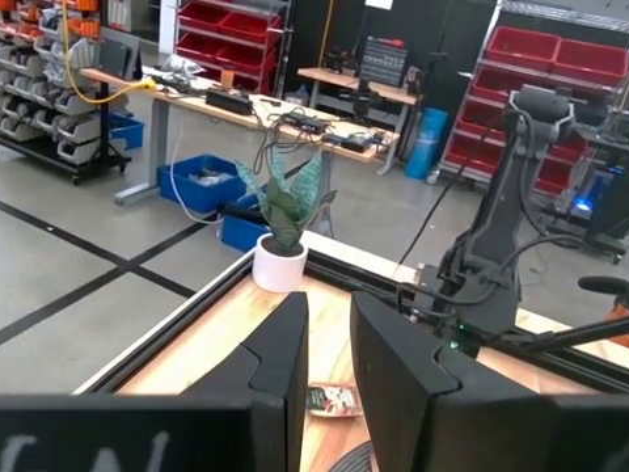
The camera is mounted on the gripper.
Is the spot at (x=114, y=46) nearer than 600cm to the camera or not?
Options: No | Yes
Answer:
Yes
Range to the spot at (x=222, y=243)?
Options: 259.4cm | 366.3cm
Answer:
259.4cm
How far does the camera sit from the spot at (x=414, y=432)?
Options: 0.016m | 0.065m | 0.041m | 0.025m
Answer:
0.065m
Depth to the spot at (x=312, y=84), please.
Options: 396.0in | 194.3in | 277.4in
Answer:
194.3in
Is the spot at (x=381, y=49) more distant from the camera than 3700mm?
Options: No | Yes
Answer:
Yes
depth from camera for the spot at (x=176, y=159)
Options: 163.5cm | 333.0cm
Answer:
333.0cm
